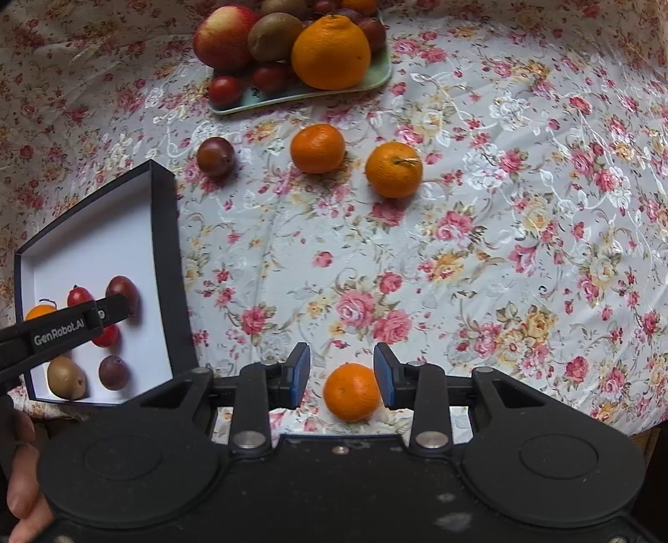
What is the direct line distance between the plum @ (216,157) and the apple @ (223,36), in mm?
I get 122 mm.
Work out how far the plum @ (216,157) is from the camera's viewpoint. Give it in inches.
9.0 in from the camera.
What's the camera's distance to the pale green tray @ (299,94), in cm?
I'd estimate 24.9 cm.
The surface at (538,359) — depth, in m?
It's about 0.201 m away.
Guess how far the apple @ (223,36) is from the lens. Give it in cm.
Somewhere near 20.7 cm.
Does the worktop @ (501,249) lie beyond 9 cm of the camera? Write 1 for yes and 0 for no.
1
